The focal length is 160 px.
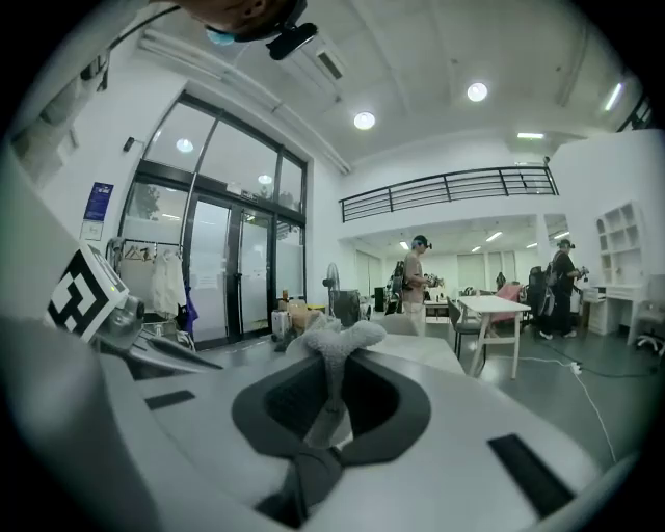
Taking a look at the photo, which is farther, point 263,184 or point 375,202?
point 375,202

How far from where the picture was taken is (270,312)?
2.927m

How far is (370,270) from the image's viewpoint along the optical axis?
19.265ft

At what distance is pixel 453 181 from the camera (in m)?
2.871

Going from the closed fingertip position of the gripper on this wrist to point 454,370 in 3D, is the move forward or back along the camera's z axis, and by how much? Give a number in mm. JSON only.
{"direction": "forward", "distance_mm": 298}

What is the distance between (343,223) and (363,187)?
1.223 m

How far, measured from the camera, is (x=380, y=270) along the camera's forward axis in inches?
246.57

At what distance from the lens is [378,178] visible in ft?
12.933

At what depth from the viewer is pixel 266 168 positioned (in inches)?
113.66

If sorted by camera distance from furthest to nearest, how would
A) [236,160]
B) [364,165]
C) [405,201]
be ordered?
[364,165] → [405,201] → [236,160]

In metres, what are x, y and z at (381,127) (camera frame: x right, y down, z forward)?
(1.159, -3.647, 3.072)

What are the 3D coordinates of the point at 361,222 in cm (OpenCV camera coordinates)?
(69.4, -133.9, 422.4)

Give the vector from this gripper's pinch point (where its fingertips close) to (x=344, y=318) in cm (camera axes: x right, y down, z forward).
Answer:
(19.5, 100.9, 333.0)

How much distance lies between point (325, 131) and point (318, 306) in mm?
4404

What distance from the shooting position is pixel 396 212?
12.053 feet

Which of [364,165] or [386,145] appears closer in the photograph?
[386,145]

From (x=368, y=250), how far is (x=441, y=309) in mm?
3059

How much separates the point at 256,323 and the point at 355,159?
518.0cm

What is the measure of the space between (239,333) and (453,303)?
3.236m

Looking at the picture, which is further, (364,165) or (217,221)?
(364,165)

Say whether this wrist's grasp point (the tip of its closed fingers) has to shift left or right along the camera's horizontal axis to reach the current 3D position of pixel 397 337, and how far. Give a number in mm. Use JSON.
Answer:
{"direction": "right", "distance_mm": 351}

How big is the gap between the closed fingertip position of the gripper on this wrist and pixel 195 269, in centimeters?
269.6

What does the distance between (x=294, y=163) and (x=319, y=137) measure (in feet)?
3.058

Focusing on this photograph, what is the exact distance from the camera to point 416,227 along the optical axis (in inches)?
137.01

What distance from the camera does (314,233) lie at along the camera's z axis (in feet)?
12.209

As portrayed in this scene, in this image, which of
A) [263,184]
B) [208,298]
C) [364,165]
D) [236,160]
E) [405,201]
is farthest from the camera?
[364,165]

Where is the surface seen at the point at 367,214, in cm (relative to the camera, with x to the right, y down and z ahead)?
(87.6, -158.7, 421.7)
